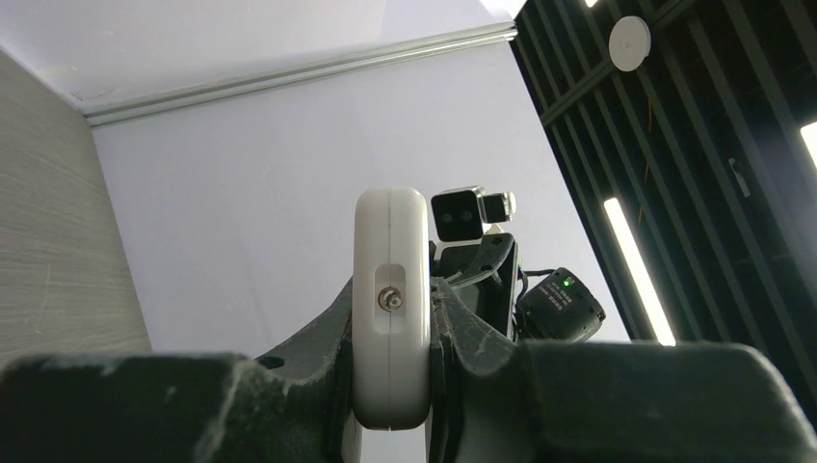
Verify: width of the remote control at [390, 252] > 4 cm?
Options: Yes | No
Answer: No
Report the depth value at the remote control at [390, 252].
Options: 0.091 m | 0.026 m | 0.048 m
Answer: 0.091 m
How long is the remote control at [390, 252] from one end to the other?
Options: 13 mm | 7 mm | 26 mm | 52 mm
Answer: 52 mm
